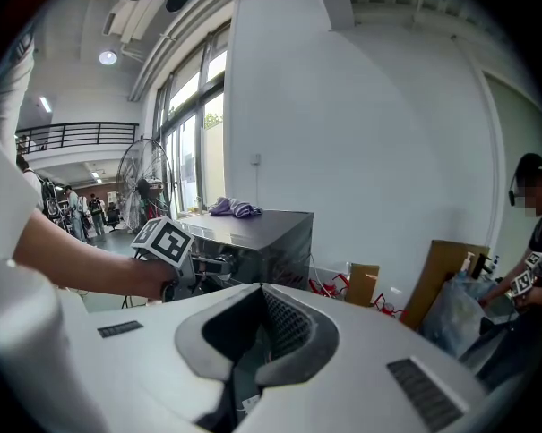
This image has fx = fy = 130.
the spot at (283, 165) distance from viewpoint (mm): 962
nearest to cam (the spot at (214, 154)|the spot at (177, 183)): spot at (214, 154)
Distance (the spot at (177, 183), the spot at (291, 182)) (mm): 2329
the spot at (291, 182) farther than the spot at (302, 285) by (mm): 368
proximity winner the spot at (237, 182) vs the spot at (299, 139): spot at (299, 139)
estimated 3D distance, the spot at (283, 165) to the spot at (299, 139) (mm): 218
